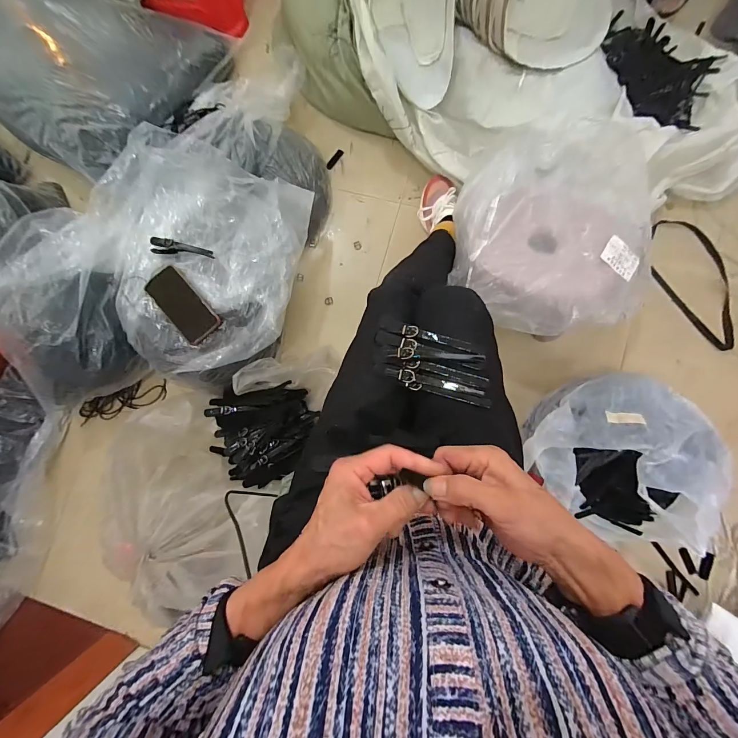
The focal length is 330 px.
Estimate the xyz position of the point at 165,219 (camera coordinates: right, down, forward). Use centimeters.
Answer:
(-43.0, -31.8, 69.6)

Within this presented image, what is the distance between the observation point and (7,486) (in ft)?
2.51

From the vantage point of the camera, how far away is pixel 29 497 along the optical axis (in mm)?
796

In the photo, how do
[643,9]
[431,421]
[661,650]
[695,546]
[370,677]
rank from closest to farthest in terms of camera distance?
[370,677]
[661,650]
[431,421]
[695,546]
[643,9]

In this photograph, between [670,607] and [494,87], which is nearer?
[670,607]

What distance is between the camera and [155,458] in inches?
28.02

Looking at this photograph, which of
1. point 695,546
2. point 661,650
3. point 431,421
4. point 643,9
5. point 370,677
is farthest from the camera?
point 643,9

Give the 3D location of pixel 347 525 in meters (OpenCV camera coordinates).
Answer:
(-0.015, 0.110, 0.230)

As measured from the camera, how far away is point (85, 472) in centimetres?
85.7

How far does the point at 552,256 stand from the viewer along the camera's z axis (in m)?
0.59

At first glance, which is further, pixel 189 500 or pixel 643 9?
pixel 643 9

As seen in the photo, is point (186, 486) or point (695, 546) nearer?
point (695, 546)

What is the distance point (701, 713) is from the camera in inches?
8.27

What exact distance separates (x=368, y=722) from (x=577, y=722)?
0.09 m

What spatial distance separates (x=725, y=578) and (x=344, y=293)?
3.458 feet

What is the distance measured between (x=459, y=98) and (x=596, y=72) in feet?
0.97

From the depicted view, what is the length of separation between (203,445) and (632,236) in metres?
0.96

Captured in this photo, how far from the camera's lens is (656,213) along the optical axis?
807 mm

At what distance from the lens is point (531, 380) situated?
84.0 centimetres

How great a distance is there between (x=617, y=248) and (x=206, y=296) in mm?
782

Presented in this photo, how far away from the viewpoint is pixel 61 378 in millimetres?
719

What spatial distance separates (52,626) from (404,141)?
1.52m

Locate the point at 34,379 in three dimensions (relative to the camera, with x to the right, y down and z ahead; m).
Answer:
(-0.737, 0.023, 0.724)
